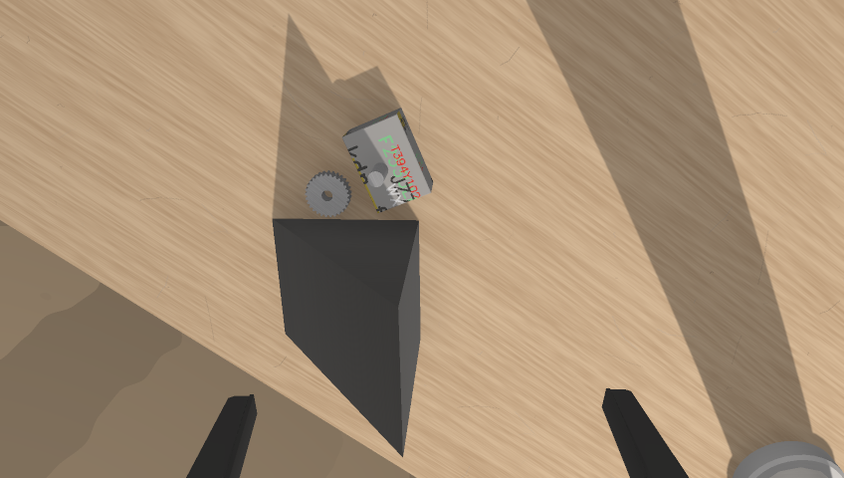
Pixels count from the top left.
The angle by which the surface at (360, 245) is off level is 90°.
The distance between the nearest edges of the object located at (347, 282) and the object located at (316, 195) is 5 millimeters.
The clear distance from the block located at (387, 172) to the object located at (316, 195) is 18 millimeters.
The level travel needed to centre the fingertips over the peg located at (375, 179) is 56 millimeters.
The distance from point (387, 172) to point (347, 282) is 88 millimeters.
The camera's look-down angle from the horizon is 68°.
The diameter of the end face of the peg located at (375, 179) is 11 millimeters.
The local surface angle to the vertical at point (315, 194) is 90°.
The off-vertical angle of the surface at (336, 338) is 39°.
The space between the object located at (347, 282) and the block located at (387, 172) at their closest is 15 millimeters.
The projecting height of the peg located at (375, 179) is 24 millimeters.
